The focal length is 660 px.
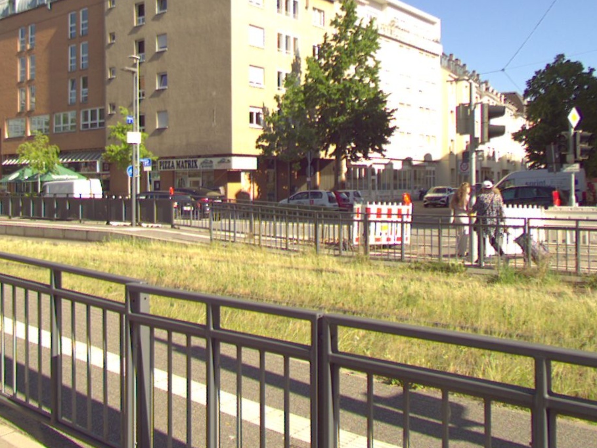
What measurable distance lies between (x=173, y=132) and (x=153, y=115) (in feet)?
7.73

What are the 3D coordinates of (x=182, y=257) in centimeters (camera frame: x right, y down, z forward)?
(-246, 70, 1374)

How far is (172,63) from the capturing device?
44968 mm

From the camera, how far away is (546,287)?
33.9 ft

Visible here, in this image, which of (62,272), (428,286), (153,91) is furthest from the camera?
(153,91)

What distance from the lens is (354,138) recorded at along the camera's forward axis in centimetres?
4291

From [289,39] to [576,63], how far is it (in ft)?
82.0

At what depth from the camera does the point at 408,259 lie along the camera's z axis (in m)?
14.0

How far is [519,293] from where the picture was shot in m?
9.28

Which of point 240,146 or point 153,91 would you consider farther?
point 153,91

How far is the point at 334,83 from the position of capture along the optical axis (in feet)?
149

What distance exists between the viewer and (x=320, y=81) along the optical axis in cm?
4243

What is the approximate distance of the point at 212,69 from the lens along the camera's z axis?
4299cm

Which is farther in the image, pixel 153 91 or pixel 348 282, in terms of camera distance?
pixel 153 91

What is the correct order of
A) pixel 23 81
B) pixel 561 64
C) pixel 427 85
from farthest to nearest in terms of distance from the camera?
1. pixel 427 85
2. pixel 23 81
3. pixel 561 64

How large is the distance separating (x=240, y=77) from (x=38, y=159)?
15.6m

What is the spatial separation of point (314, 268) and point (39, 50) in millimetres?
51196

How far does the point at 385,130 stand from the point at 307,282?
117 ft

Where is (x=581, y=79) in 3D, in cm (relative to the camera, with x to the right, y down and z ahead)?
(2263, -1150, 5586)

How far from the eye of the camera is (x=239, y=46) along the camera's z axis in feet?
140

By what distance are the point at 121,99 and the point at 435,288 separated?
42.6 m

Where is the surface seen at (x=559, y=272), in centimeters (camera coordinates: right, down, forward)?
(389, 70, 1068)

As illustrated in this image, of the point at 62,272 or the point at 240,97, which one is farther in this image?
the point at 240,97
